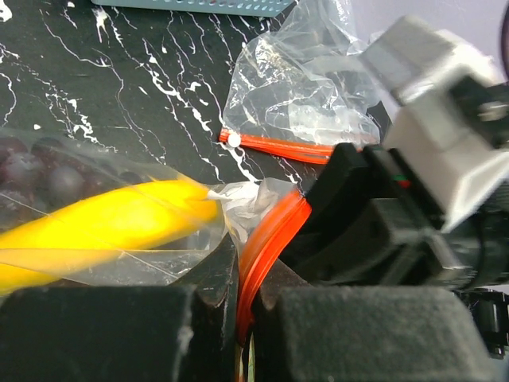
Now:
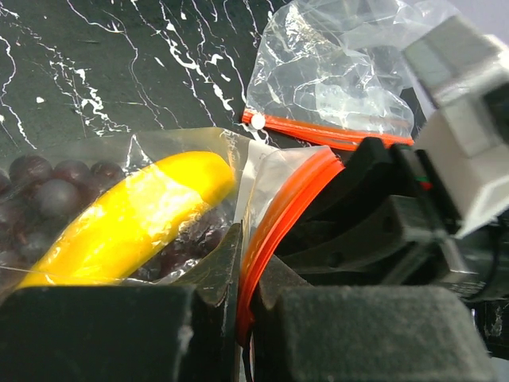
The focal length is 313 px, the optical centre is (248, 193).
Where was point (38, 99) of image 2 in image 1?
[35, 126]
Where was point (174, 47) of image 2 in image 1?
[156, 77]
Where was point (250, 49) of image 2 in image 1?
[226, 76]
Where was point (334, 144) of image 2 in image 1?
[308, 158]
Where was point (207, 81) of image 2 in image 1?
[186, 106]
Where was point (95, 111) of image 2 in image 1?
[85, 135]
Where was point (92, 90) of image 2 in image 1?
[83, 117]
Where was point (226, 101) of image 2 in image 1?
[204, 123]
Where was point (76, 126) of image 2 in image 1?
[69, 148]
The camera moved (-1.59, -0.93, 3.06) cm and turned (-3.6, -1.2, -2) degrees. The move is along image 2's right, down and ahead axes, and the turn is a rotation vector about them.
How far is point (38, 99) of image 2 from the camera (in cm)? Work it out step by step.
Match in image 1: (35, 126)
Lens distortion: small
Corrected for the turn = (35, 126) rotated by (3.6, 1.2, 2) degrees = (44, 99)
Shift in x = 44 - 38 = 6 px, too small to triangulate
Depth: about 21.3 cm
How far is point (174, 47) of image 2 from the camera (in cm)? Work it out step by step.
Match in image 1: (156, 77)
Lens distortion: small
Corrected for the turn = (156, 77) rotated by (3.6, 1.2, 2) degrees = (165, 52)
Shift in x = 165 - 174 = -9 px, too small to triangulate
Depth: about 28.3 cm
